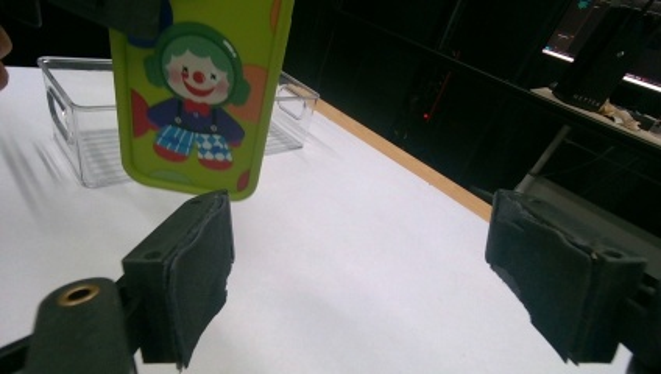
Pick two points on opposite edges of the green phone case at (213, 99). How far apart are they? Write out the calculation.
True size ≈ 7.4 cm
Endpoints: (117, 99), (273, 99)
Size in the image = 273 - 117 = 156 px
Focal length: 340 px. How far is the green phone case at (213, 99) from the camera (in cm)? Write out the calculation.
Depth = focal length × true size / size in the image = 340 × 7.4 / 156 = 16.1 cm
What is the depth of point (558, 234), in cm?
7.0
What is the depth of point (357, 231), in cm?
33.8
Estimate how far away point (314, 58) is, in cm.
150.4
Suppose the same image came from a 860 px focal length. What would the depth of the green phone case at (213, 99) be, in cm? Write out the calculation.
Depth = focal length × true size / size in the image = 860 × 7.4 / 156 = 40.8 cm
